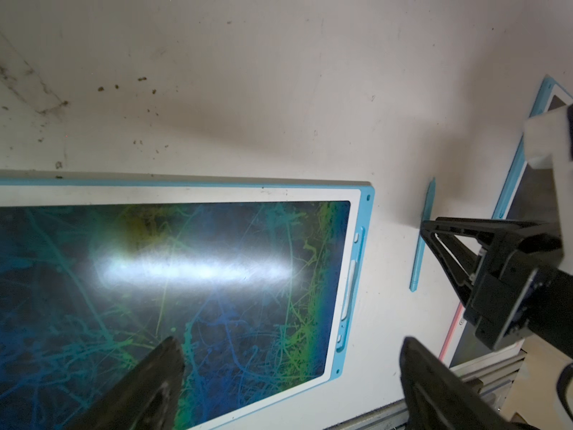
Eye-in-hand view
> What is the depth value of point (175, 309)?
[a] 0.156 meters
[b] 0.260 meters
a
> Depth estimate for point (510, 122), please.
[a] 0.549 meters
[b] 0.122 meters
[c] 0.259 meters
c
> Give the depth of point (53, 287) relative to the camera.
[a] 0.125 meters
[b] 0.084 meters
a
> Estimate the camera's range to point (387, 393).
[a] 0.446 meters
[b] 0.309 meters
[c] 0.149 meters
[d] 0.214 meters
b
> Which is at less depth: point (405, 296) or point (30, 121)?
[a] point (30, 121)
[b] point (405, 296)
a
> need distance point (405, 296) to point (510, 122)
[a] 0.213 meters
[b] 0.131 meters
a
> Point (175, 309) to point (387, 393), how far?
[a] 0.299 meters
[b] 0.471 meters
a
